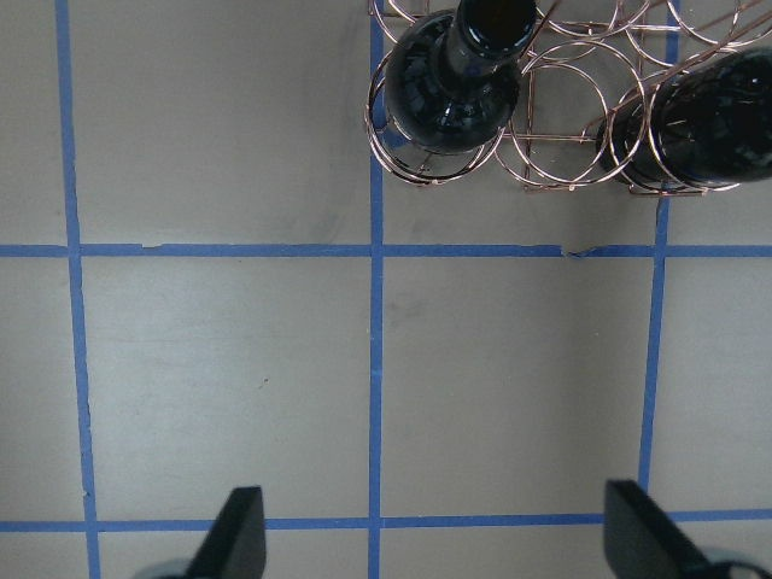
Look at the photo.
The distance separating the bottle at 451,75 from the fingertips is 0.180 meters.
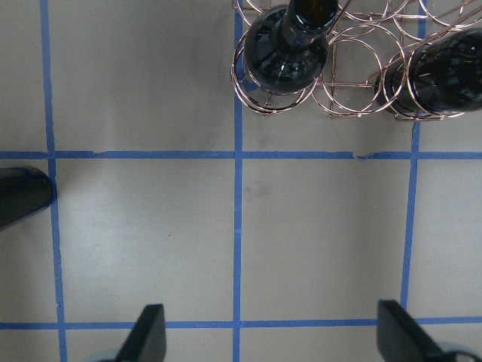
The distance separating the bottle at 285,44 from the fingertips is 0.183 meters.
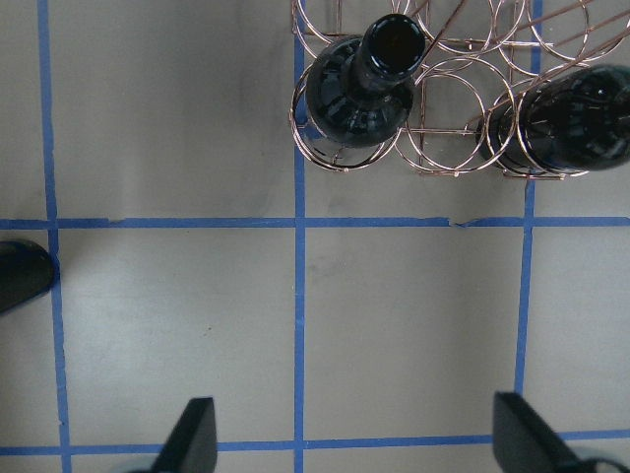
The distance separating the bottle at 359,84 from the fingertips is 0.168 meters.
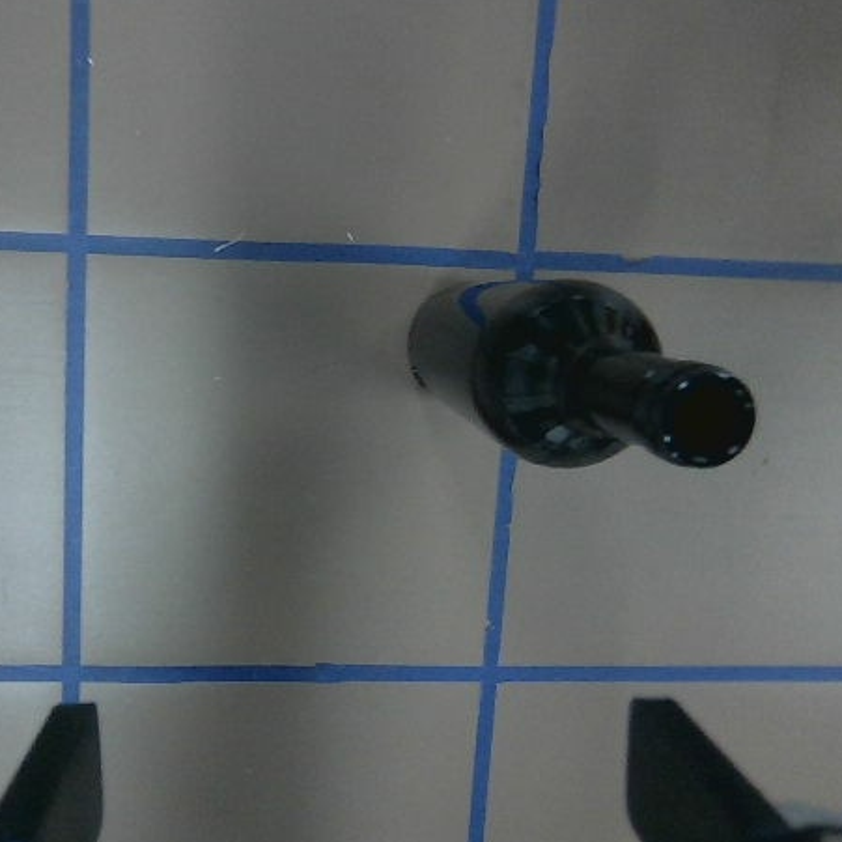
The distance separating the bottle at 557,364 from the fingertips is 0.176 meters.
